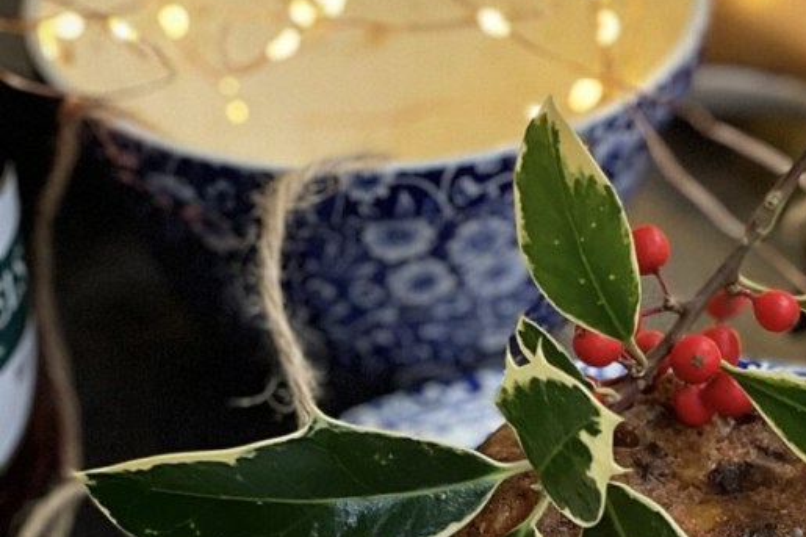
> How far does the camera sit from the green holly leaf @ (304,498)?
63.1 cm
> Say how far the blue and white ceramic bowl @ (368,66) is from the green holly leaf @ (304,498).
32.7 cm
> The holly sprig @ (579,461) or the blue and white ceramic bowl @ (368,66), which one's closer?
The holly sprig
